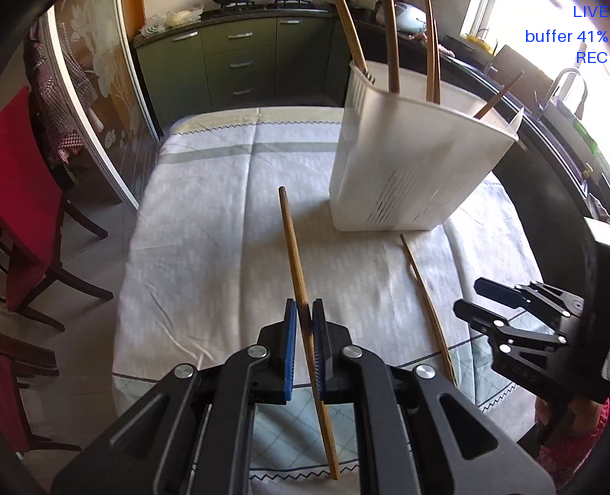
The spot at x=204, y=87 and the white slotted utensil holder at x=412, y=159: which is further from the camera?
Probably the spot at x=204, y=87.

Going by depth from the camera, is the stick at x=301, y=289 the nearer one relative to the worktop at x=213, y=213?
Yes

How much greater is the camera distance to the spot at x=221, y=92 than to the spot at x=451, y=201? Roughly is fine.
1074 mm more distance.

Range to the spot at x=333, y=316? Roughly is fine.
The camera is 203 mm from the spot at x=333, y=316.

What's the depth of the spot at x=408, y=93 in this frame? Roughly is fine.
That's 146 mm.

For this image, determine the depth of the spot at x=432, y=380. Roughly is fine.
Depth: 56 mm.

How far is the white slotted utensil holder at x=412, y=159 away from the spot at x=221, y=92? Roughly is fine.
It's about 1639 mm.

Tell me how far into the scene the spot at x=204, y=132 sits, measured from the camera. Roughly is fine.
It's about 310 mm away.

